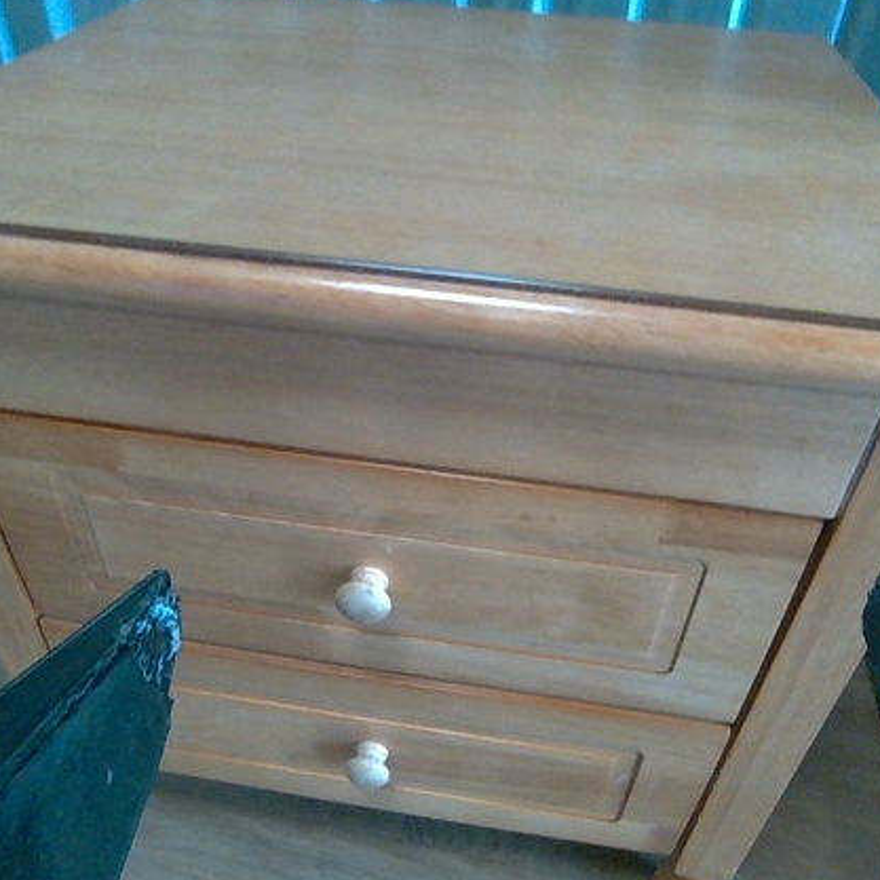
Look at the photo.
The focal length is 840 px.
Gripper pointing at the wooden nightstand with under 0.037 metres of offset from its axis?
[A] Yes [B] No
[B]
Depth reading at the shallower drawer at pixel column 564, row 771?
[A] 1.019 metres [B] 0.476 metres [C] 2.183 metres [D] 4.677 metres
[B]
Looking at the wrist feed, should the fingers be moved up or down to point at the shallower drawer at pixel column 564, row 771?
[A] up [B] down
[B]
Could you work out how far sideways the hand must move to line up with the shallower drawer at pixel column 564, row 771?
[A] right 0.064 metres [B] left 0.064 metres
[A]
